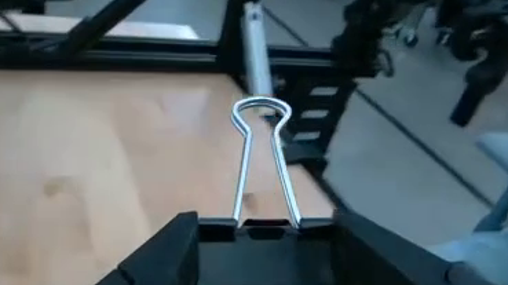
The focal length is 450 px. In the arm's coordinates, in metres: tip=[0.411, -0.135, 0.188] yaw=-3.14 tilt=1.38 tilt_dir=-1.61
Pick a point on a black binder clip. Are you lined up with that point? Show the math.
Black binder clip: pixel (265, 260)
Going straight down, the gripper lands at: (265, 225)
Offset right in the image ≈ -0.001 m
Offset up in the image ≈ -0.012 m
Image right, in the arm's axes = (cos(yaw), sin(yaw)) = (cos(-3.14), sin(-3.14)) = (-1.000, -0.002)
Image up, in the arm's axes = (-sin(yaw), cos(yaw)) = (0.002, -1.000)
Move = offset right · image right + offset up · image up = -0.001 · (-1.000, -0.002) + (-0.012) · (0.002, -1.000) = (0.001, 0.012) m
New position = tip + move = (0.411, -0.135) + (0.001, 0.012) = (0.412, -0.123) m
Distance to move = √(0.001² + 0.012²) = 0.012 m
Lined up (within 0.02 m)? 0.012 < 0.02, so yes
